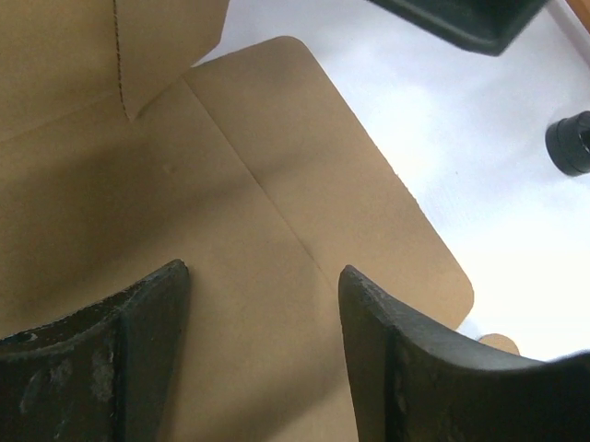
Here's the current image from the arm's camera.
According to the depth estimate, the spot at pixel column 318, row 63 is 205 mm from the camera.
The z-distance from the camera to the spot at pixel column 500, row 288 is 220 mm.
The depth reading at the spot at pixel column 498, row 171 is 244 mm.
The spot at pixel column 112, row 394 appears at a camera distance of 82 mm.
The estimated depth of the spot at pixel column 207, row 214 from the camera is 159 mm.
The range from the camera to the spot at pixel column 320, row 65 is 205 mm.
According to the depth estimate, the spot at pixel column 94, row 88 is 153 mm from the camera.
